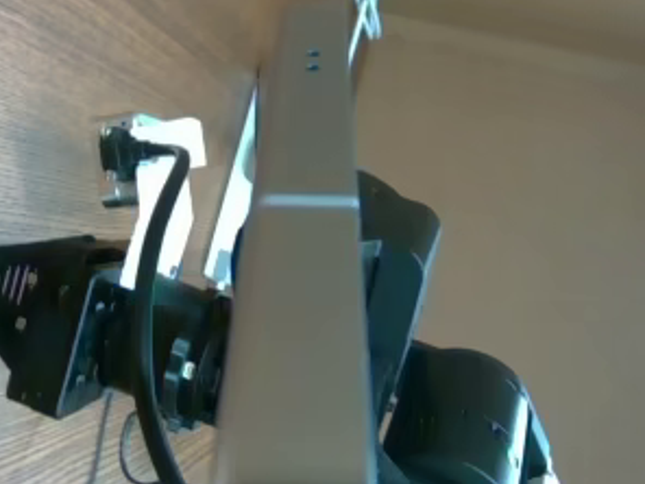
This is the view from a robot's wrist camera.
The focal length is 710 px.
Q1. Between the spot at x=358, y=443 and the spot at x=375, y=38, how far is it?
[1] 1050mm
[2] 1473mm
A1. [1] 1050mm

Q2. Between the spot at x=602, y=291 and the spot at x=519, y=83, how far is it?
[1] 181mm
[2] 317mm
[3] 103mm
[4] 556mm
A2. [2] 317mm

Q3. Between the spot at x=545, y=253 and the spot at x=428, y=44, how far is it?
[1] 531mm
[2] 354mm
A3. [2] 354mm

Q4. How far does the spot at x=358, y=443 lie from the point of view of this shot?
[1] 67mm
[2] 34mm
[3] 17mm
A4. [1] 67mm

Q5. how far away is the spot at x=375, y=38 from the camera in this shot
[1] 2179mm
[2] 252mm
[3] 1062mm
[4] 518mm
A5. [3] 1062mm

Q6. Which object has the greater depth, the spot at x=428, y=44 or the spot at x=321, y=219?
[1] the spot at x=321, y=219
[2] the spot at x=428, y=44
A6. [2] the spot at x=428, y=44

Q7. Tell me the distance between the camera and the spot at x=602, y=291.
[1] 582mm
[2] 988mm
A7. [2] 988mm

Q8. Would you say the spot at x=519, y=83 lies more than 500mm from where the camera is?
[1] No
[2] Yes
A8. [2] Yes

